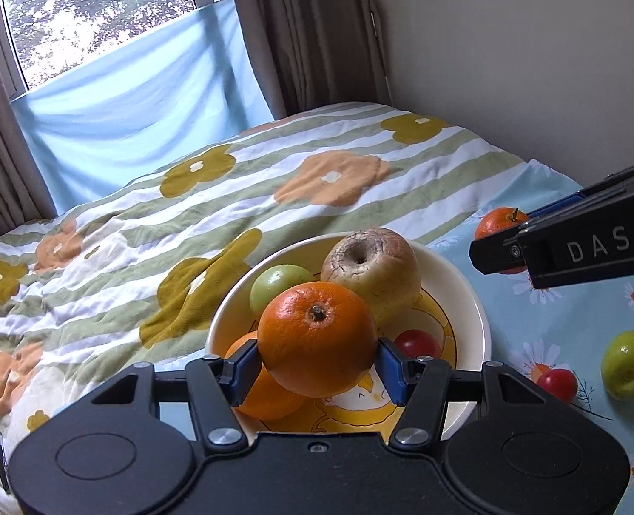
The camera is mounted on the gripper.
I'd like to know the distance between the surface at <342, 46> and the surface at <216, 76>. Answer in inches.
They're about 22.8 inches apart.

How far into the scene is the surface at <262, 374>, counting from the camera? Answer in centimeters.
I'd estimate 17.7 centimeters.

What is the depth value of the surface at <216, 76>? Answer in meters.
It's roughly 1.225 meters from the lens.

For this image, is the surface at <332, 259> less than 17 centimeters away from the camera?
No

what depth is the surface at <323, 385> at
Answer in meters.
I'd say 0.125 meters.

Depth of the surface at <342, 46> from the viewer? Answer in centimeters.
Looks like 119.3 centimeters.

